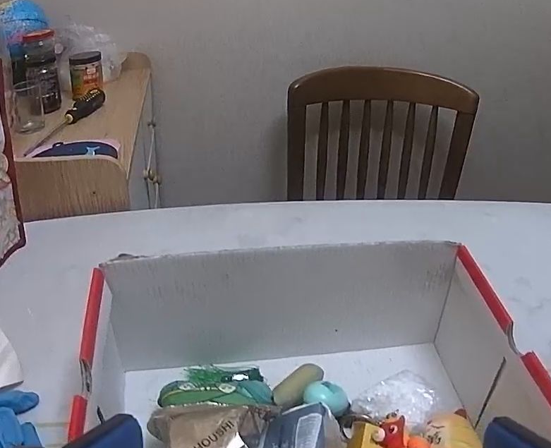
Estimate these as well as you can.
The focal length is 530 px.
<question>i need the depth for pixel (81, 219)
(Unit: cm) Roughly is fine. Digits only.</question>
<answer>61</answer>
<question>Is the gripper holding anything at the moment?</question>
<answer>No, its dark tips at the bottom of the view look open and don't seem to be gripping anything.</answer>
<question>Measure the red box near (531, 373) to pixel (427, 415), straight line. (Unit: cm) Roughly is fine. Digits only.</question>
<answer>8</answer>
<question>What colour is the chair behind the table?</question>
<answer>Dark brown.</answer>
<question>How far is the red box near (531, 373) from me, looking through this camera (cm)? Roughly is fine. Digits only.</question>
<answer>29</answer>
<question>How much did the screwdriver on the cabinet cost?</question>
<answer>The photo can't tell me that.</answer>
